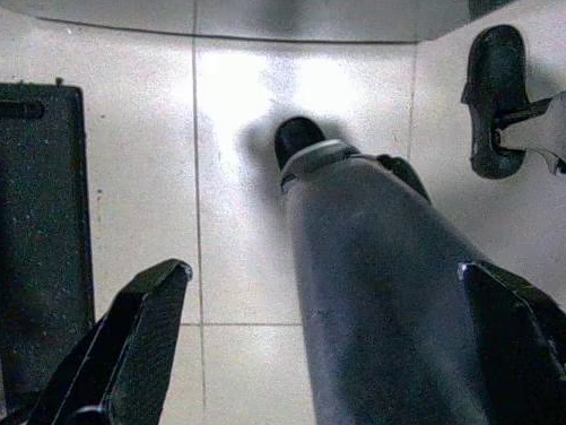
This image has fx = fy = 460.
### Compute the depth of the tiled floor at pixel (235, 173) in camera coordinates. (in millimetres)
588

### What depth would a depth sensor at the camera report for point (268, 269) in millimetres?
617

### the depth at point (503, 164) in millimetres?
565

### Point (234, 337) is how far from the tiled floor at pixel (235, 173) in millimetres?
230

